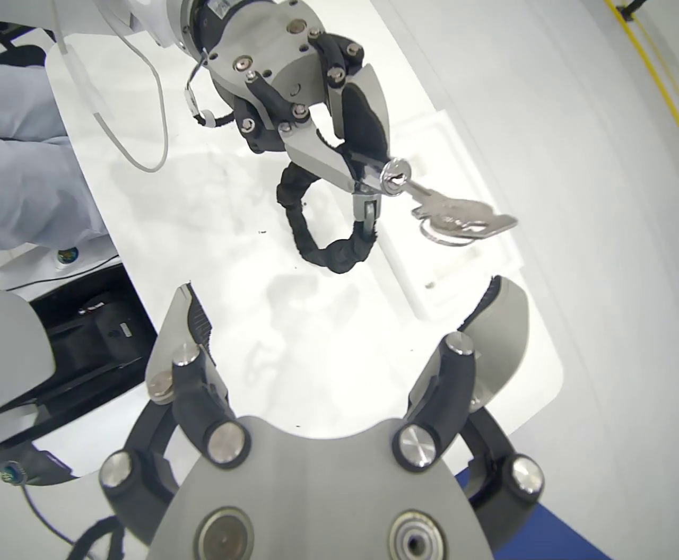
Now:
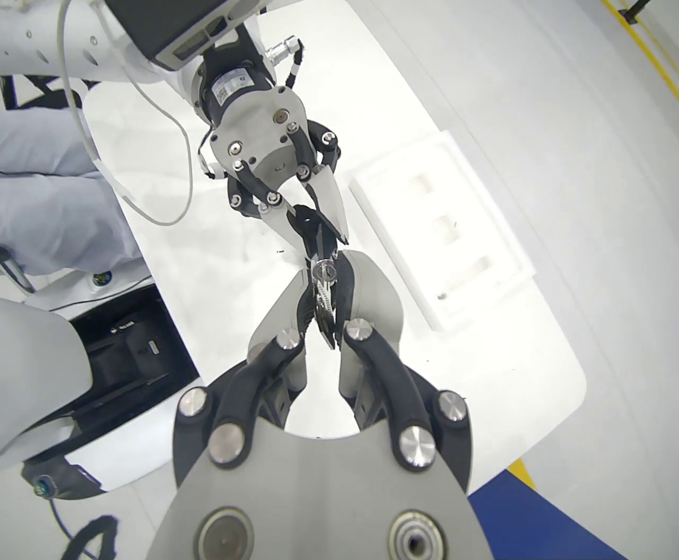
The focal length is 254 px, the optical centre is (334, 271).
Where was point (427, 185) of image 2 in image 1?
[420, 168]
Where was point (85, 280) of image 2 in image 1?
[49, 257]
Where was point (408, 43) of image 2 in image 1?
[405, 19]
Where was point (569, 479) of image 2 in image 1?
[537, 461]
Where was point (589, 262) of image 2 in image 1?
[568, 255]
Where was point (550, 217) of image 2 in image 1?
[535, 209]
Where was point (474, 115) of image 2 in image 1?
[468, 101]
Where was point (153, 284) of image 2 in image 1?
[123, 262]
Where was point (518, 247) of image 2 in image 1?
[508, 238]
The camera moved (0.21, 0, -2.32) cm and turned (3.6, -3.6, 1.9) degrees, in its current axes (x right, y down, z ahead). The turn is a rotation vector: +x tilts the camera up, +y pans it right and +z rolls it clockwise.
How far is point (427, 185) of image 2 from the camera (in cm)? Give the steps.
Same point in image 1: (420, 168)
Lens distortion: small
With the camera's turn undone = (420, 168) rotated by (-3.6, 3.6, -1.9) degrees = (433, 181)
Disparity in x = 433 − 427 = 6 px, too small to triangulate
Estimated depth ≈ 45.0 cm
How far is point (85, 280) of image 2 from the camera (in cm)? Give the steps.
Same point in image 1: (49, 257)
Lens distortion: too large to triangulate
Estimated depth ≈ 60.8 cm
